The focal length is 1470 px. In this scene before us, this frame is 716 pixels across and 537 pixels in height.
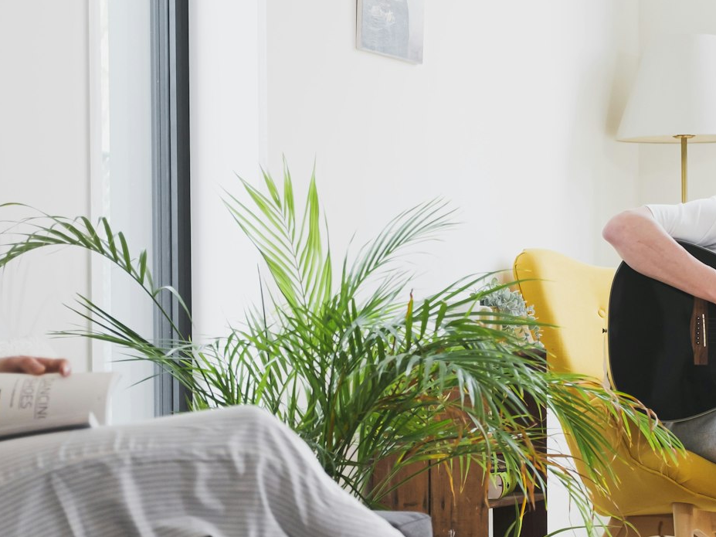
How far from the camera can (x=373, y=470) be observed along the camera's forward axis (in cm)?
255

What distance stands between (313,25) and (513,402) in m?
1.01

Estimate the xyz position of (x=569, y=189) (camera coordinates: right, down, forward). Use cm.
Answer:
(63, -23, 442)

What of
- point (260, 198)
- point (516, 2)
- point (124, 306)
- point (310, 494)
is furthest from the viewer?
point (516, 2)

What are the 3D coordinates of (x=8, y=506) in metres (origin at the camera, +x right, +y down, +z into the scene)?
(-0.37, 0.25, 1.57)

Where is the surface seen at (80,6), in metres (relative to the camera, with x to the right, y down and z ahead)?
(-0.52, -0.49, 2.77)

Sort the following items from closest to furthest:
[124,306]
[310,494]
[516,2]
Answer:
[310,494] < [124,306] < [516,2]

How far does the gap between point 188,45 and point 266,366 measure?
3.61 ft

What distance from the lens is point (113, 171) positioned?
3132mm

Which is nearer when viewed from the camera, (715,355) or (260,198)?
(260,198)

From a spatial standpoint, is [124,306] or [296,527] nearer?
[296,527]

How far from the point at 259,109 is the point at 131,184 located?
319mm

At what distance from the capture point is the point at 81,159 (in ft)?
9.07

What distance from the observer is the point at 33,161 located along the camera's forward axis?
2672mm

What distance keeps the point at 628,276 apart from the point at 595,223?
3.78 ft

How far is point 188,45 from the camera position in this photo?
10.8ft

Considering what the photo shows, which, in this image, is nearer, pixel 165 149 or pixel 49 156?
pixel 49 156

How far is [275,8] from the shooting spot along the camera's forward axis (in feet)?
10.6

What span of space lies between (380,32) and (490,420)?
4.53 ft

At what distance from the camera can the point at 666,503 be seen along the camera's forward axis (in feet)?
11.0

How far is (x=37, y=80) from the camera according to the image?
8.81 ft

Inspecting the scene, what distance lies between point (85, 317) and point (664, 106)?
243 centimetres

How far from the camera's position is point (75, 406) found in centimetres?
174
